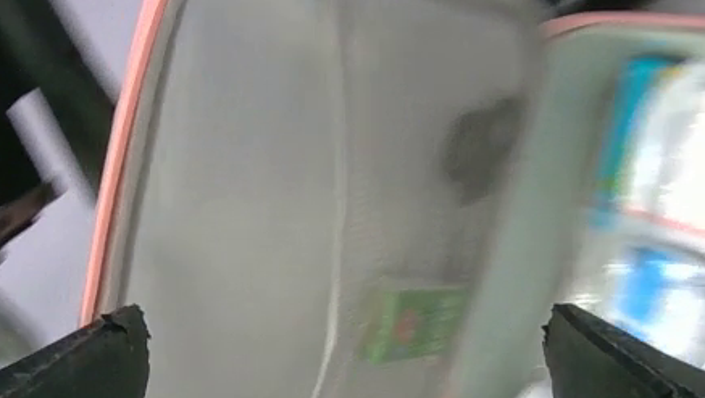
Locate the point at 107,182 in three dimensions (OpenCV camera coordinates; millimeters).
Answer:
(-70, -4, 198)

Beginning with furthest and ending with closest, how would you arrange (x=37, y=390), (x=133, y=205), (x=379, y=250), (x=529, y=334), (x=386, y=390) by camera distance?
(x=529, y=334) → (x=386, y=390) → (x=379, y=250) → (x=133, y=205) → (x=37, y=390)

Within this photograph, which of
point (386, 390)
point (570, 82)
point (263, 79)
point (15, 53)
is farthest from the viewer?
point (570, 82)

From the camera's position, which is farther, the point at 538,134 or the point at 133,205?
the point at 538,134

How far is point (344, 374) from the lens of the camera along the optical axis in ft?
1.06

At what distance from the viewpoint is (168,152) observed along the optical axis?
0.21m

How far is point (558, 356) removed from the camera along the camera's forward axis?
0.14 m

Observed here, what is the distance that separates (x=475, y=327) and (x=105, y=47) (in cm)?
46.9

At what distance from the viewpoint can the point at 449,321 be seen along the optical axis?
1.236 feet

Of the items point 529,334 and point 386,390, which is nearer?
point 386,390

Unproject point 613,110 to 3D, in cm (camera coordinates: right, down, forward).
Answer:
(14.7, -5.0, 39.6)

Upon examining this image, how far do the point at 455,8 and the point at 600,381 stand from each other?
21.7 cm

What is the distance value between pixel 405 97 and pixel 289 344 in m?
0.11

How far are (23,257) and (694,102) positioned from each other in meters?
0.67

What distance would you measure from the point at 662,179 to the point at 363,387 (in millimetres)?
183

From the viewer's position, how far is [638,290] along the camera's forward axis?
36.2 cm

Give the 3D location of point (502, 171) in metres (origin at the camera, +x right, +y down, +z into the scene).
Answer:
(0.078, -0.014, 0.364)

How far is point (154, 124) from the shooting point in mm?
202

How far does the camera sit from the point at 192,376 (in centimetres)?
24.3

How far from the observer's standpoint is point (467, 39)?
31.2cm

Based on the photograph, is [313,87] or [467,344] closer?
[313,87]

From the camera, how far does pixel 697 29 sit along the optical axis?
31.7 centimetres

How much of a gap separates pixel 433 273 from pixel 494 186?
2.21 inches
